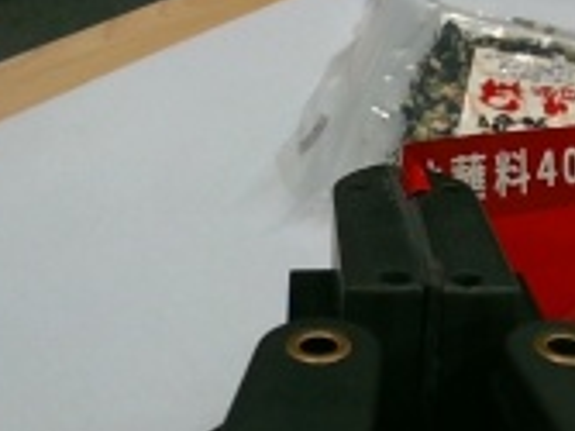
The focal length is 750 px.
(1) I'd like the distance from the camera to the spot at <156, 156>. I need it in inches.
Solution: 14.1 in
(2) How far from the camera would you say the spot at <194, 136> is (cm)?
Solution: 36.9 cm
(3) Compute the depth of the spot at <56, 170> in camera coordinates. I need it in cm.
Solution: 35.1 cm
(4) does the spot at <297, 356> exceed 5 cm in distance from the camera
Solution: Yes
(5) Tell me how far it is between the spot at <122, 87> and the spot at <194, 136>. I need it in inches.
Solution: 2.2 in
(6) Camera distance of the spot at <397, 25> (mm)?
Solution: 418 mm
